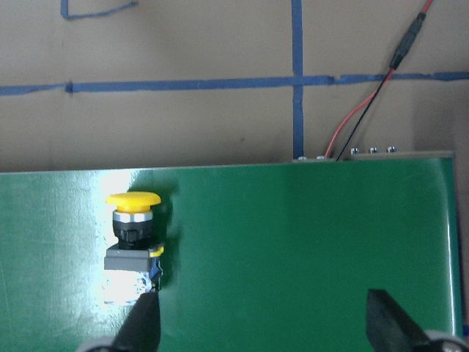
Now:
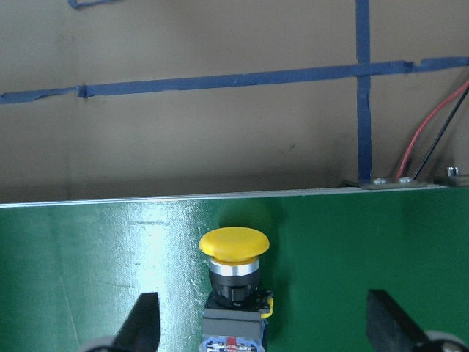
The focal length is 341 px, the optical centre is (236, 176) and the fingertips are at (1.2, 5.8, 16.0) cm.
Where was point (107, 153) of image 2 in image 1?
[85, 139]
